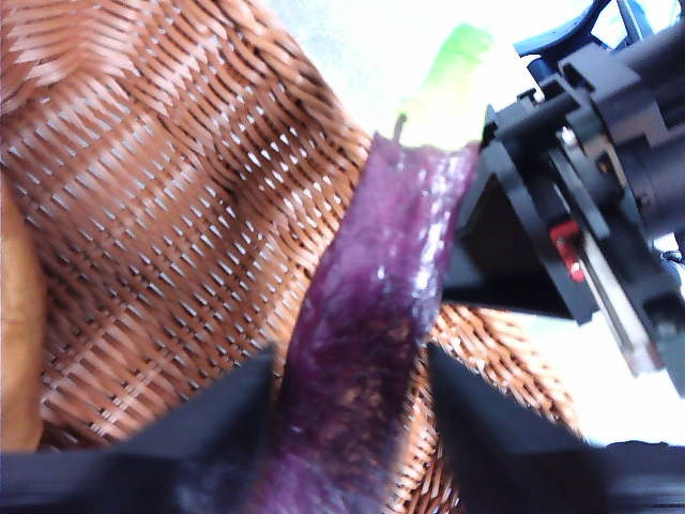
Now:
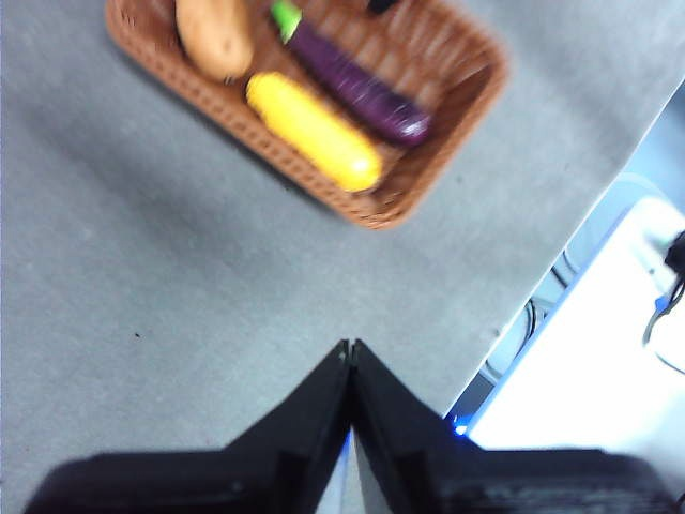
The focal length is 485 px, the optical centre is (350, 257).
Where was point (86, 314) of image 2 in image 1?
out of view
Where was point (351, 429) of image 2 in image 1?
on the gripper
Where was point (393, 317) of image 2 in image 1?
out of view
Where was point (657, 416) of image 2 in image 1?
out of view
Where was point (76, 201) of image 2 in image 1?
out of view
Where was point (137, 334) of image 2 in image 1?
out of view
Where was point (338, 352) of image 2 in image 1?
on the gripper
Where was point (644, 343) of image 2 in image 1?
out of view
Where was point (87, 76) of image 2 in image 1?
out of view
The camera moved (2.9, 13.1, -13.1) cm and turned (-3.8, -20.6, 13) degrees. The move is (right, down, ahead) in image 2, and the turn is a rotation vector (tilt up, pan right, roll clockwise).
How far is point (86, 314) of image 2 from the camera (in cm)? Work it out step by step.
Match in image 1: out of view, so can't triangulate
Depth ≈ 42.7 cm
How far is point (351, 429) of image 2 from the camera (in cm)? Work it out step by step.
Match in image 1: it moves with the camera, so can't triangulate
Depth ≈ 12.2 cm
